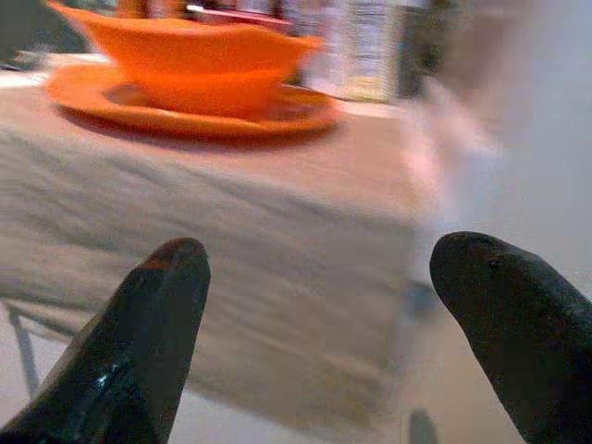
Operator: How far does the surface at (80,350) lie from the point of view of this shot? Roughly is fine.
Robot: about 58 mm
Operator: Find the distance between the orange bowl at (185,59) and the camera. Roughly is fine.
Robot: about 237 mm
Operator: How far is the surface at (586,339) from me, looking through this camera? Roughly is fine.
Robot: about 58 mm
Operator: Give the 3D distance separating the orange bowl at (185,59) and the surface at (80,350). Roughly is fine.
Robot: about 220 mm
Operator: How far does the camera sit from the surface at (323,80)? Roughly is fine.
Robot: about 494 mm
Operator: Which sits further from the lens, the surface at (585,58) or the surface at (86,215)?
Robot: the surface at (86,215)
Operator: Report the depth value at the surface at (149,215). Roughly is fine.
Robot: about 219 mm
Operator: Kindly provide the distance between the surface at (586,339) and the surface at (86,215). Roughly is fine.
Robot: about 250 mm
